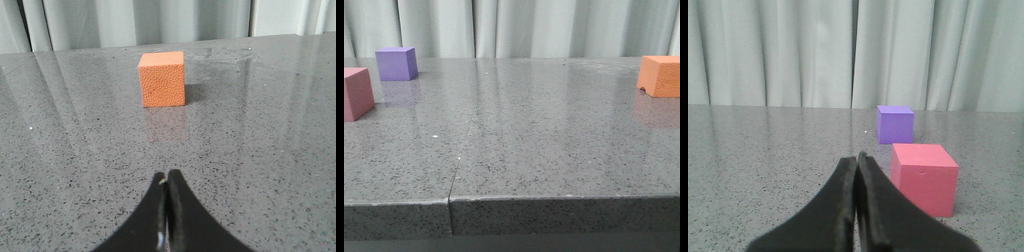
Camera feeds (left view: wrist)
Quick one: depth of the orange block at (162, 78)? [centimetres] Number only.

33.8

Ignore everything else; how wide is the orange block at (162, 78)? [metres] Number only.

0.059

